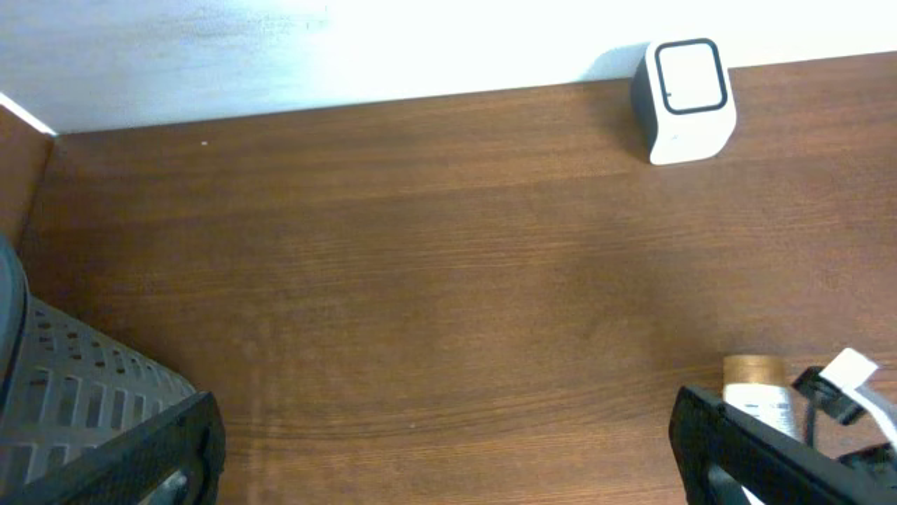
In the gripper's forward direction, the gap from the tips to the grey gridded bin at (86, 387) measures 14.3 centimeters.
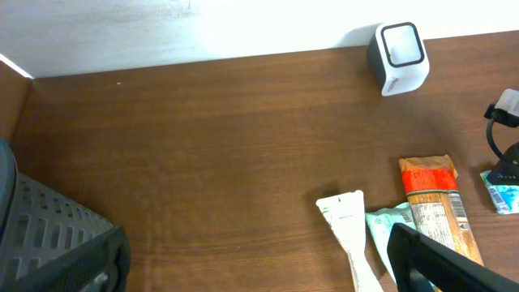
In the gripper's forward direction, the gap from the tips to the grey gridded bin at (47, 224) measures 13.8 centimeters.
